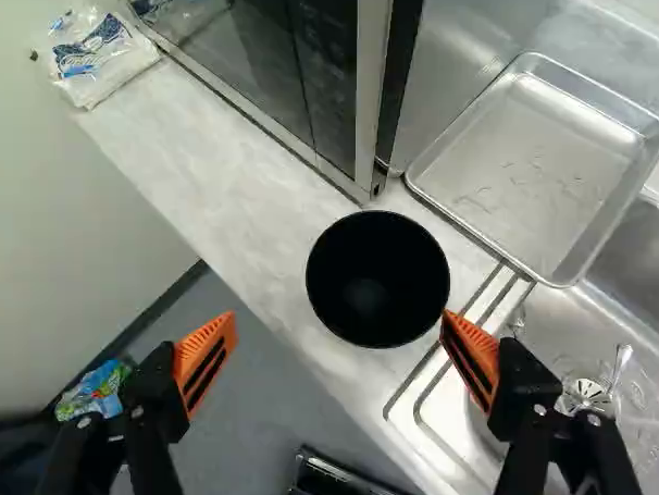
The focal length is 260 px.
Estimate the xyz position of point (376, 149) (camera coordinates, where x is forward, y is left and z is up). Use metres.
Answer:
(0.237, -0.043, 0.088)

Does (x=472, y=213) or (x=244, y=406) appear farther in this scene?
(x=244, y=406)

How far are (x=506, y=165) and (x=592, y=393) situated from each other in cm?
45.2

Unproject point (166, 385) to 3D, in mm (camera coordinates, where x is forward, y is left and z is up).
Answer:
(112, 71, -60)

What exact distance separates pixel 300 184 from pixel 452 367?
321 mm

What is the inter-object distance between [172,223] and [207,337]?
0.318 metres

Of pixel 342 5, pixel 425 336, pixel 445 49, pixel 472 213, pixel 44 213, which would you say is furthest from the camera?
pixel 44 213

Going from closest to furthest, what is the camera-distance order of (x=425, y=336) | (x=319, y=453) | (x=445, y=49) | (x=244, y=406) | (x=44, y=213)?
(x=445, y=49) < (x=425, y=336) < (x=44, y=213) < (x=319, y=453) < (x=244, y=406)

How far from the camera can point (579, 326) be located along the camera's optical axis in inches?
18.52

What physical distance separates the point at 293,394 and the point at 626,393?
0.985m

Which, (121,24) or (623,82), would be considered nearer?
(623,82)

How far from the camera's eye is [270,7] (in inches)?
7.82

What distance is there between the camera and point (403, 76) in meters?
0.180

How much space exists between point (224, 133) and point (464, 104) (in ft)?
1.218

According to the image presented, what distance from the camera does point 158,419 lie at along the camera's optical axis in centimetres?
10.2

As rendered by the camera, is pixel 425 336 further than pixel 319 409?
No

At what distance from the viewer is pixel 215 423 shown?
1047mm

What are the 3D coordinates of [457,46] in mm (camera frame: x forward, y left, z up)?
(211, -103, 162)

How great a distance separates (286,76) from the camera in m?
0.252

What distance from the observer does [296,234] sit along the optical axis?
379 millimetres

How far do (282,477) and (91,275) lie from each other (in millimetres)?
1016

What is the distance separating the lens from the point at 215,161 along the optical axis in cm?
43.3

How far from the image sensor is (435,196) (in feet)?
1.177
